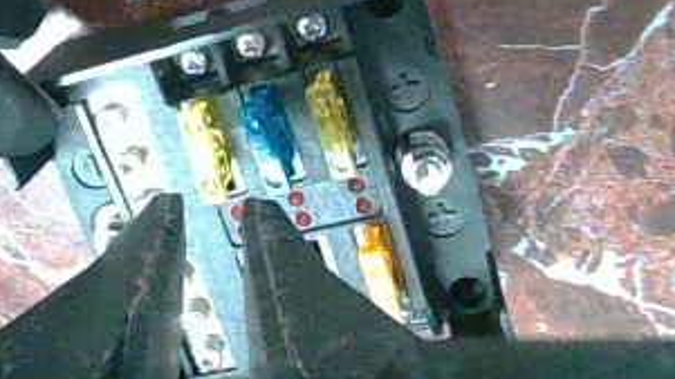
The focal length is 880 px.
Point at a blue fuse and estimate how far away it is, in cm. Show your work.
Position in the image: (265, 119)
Endpoints: (253, 89), (288, 183)
Size in the image = √((288 - 253)² + (183 - 89)²) = 100 px
Actual size ≈ 2.0 cm
Depth = focal length × actual size / size in the image = 880 × 2.0 / 100 = 17.6 cm
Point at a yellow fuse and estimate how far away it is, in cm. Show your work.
Position in the image: (326, 99)
Endpoints: (318, 74), (351, 178)
Size in the image = √((351 - 318)² + (178 - 74)²) = 109 px
Actual size ≈ 2.1 cm
Depth = focal length × actual size / size in the image = 880 × 2.1 / 109 = 17.0 cm
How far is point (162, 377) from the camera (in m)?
0.106
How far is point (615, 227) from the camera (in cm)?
19.4
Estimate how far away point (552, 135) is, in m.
0.188
